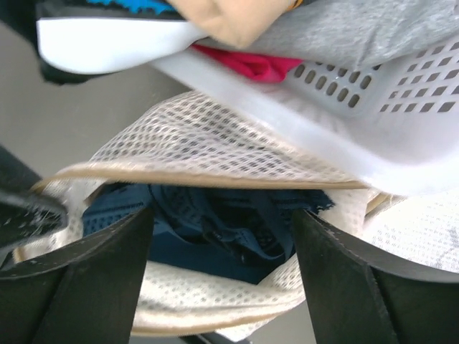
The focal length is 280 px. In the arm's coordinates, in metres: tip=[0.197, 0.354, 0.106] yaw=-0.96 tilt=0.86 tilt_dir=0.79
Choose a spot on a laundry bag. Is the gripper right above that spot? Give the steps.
Laundry bag: at (188, 141)
Where the gripper would land: (245, 194)
Offset right in the picture ≈ -0.012 m
Offset up in the picture ≈ 0.037 m
Picture right, in the arm's axes = (cos(yaw), sin(yaw)) = (cos(-0.96), sin(-0.96)) = (0.574, -0.819)
Picture up, in the arm's axes = (-sin(yaw), cos(yaw)) = (0.819, 0.574)
Move = offset right × picture right + offset up × picture up = -0.012 × (0.574, -0.819) + 0.037 × (0.819, 0.574) = (0.023, 0.031) m
New position = tip + move = (0.197, 0.354) + (0.023, 0.031) = (0.220, 0.385) m
Length of the move = √(0.023² + 0.031²) = 0.039 m
Lined up (within 0.02 m)? 0.039 ≥ 0.02, so no
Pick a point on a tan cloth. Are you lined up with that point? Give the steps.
Tan cloth: at (233, 21)
Where the gripper would land: (245, 194)
Offset right in the picture ≈ 0.010 m (as if seen from straight overhead; perspective puts the point's pixel left of the landing spot)
Offset up in the picture ≈ 0.083 m
Picture right, in the arm's axes = (cos(yaw), sin(yaw)) = (cos(-0.96), sin(-0.96)) = (0.574, -0.819)
Picture up, in the arm's axes = (-sin(yaw), cos(yaw)) = (0.819, 0.574)
Move = offset right × picture right + offset up × picture up = 0.010 × (0.574, -0.819) + 0.083 × (0.819, 0.574) = (0.074, 0.039) m
New position = tip + move = (0.197, 0.354) + (0.074, 0.039) = (0.271, 0.393) m
Length of the move = √(0.074² + 0.039²) = 0.084 m
Lined up (within 0.02 m)? 0.084 ≥ 0.02, so no
